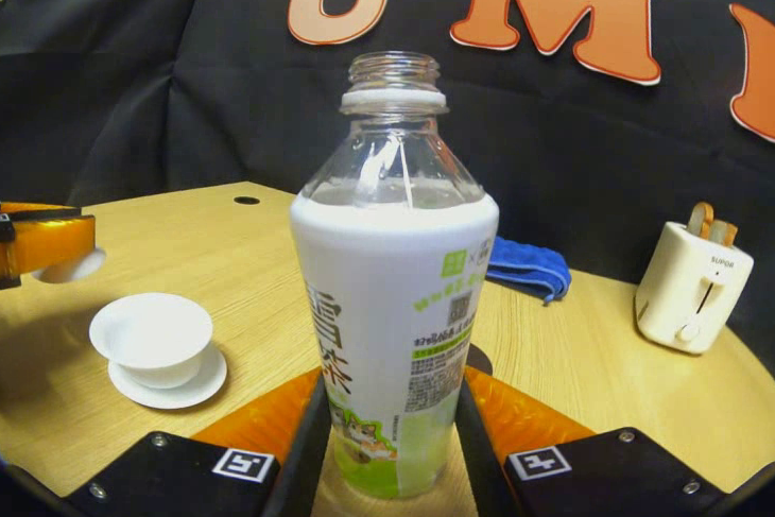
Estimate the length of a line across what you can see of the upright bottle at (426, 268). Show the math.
True size ≈ 5.1 cm
Edges: (308, 291), (490, 256)
Apparent size = √((490 - 308)² + (291 - 256)²) = 185 px
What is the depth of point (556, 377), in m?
0.288
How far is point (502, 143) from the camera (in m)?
0.545
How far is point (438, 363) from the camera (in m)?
0.093
